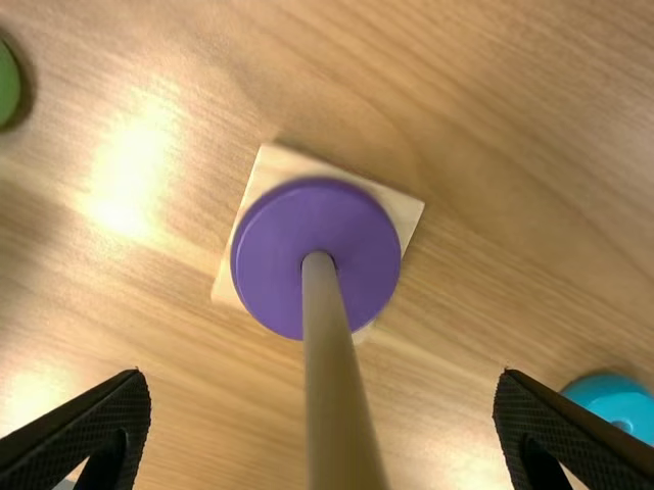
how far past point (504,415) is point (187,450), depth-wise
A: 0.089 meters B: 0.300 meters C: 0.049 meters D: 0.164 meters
D
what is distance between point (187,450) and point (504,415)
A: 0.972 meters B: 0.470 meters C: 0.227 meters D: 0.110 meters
C
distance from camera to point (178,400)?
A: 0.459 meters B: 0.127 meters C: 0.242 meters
C
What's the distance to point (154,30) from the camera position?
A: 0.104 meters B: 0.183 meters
B
